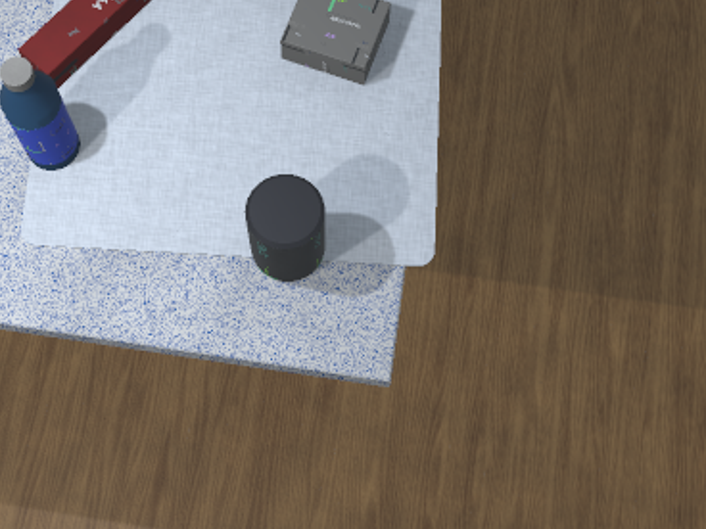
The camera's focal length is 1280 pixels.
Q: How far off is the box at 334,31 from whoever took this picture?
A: ~1.31 m
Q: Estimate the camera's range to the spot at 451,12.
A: ~2.17 m
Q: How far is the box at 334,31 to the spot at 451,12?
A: ~0.90 m
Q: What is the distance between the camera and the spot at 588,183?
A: ~2.08 m
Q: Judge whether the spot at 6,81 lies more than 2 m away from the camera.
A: No
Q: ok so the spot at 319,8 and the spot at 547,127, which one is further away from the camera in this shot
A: The spot at 547,127
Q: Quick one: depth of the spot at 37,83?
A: ~1.17 m
